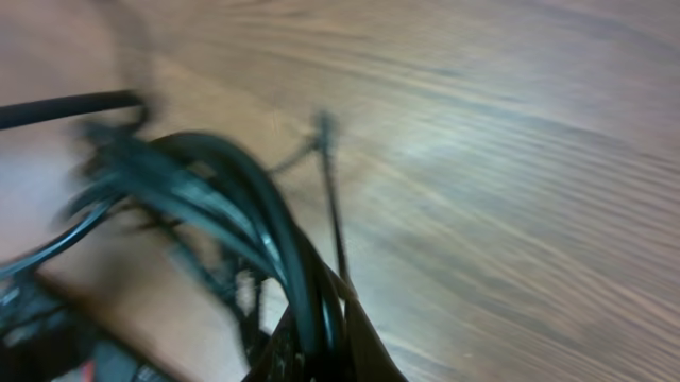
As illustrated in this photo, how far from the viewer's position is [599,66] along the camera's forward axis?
13.01 inches

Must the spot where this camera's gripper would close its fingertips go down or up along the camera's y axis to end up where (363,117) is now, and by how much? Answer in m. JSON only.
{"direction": "up", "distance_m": 0.115}

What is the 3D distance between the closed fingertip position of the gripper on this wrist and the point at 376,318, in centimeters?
31.4

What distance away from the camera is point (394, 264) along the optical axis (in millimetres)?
380

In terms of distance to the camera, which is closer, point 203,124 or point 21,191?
point 203,124

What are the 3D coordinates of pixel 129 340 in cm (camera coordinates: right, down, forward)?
(-28.4, 20.6, 46.6)

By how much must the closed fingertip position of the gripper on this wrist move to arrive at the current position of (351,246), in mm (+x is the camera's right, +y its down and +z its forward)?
(16, 31, 297)

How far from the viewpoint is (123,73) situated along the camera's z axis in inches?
18.24

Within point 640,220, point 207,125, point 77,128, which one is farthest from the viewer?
point 77,128

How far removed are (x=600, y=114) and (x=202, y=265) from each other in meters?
0.472

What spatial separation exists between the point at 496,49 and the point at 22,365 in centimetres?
60.6

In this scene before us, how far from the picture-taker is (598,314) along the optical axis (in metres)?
0.333

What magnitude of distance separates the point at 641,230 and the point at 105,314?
646 millimetres

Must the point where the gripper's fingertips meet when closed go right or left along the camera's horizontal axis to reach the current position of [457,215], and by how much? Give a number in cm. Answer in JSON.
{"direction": "right", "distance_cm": 12.7}

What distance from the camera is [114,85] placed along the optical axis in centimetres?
46.8

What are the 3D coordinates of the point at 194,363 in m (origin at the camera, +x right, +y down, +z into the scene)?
(-0.185, 0.227, 0.444)

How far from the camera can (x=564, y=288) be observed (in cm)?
34.0

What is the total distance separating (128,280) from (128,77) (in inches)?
10.87

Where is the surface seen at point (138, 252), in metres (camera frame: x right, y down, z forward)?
(-0.268, 0.085, 0.462)

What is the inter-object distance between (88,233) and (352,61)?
434 millimetres

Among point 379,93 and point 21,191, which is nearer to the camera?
point 379,93

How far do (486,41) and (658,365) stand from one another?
35.3 cm

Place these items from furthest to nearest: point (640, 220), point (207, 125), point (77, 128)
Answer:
point (77, 128)
point (207, 125)
point (640, 220)

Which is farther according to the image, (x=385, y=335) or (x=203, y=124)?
(x=203, y=124)

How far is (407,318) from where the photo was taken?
0.378 m

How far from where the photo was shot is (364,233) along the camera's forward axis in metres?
0.387

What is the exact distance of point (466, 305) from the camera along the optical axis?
1.189 ft
